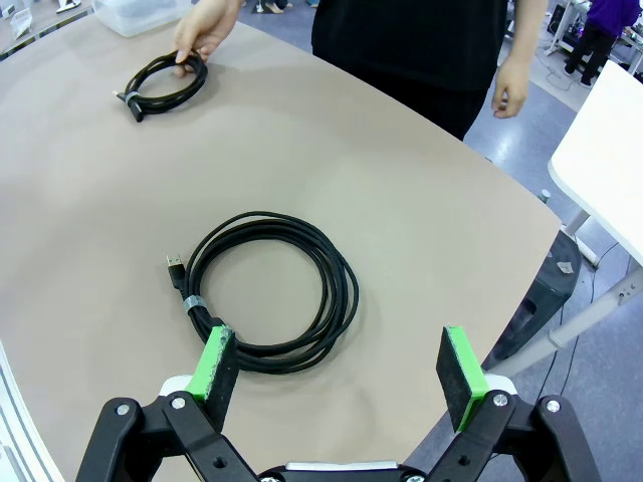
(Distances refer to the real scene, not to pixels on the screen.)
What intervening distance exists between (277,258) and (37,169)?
37.5 cm

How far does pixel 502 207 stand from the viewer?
0.409m

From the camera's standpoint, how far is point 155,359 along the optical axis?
277 millimetres

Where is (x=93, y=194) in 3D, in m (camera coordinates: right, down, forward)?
(-0.270, -0.068, 0.367)

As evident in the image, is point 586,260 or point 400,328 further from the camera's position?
point 586,260

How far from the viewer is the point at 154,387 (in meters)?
0.264

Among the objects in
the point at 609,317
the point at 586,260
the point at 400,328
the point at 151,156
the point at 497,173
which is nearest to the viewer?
the point at 400,328

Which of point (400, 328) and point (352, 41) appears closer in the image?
point (400, 328)

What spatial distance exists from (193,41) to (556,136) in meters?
2.465

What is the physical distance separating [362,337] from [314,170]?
202 mm

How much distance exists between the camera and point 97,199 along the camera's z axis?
36.4cm

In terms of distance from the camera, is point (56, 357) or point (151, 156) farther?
point (151, 156)

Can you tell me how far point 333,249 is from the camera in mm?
335

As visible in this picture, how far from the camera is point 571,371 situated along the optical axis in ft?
3.811

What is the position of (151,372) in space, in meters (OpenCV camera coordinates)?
(-0.144, 0.101, 0.271)

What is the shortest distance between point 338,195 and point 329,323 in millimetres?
153

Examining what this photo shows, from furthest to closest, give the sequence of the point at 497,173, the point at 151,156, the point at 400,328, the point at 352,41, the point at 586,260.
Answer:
the point at 586,260 > the point at 352,41 > the point at 497,173 > the point at 151,156 > the point at 400,328

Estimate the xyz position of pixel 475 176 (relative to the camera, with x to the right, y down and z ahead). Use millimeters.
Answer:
(197, -97, 433)

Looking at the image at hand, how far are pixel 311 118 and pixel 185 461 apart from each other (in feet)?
1.375

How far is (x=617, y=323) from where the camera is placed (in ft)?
4.222

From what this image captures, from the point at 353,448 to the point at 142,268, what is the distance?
0.251 m

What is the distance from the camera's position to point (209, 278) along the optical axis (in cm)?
32.5

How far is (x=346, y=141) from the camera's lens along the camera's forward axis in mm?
443
